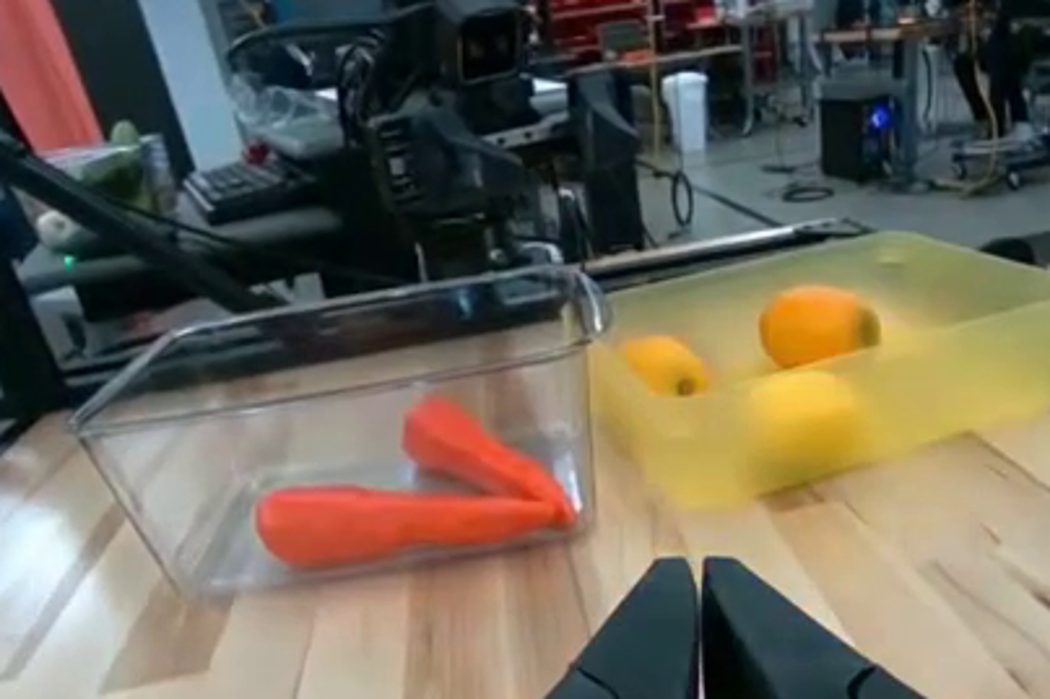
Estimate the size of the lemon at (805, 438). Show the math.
True size ≈ 5.1 cm
Endpoints: (805, 372), (805, 476)
Apparent size = 476 − 372 = 104 px
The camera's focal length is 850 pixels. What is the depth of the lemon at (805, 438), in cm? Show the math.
Depth = focal length × true size ÷ apparent size = 850 × 5.1 ÷ 104 = 41.7 cm
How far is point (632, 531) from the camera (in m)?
0.39
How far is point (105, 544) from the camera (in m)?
0.45
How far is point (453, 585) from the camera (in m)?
0.37
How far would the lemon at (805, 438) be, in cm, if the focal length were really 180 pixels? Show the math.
Depth = focal length × true size ÷ apparent size = 180 × 5.1 ÷ 104 = 8.8 cm
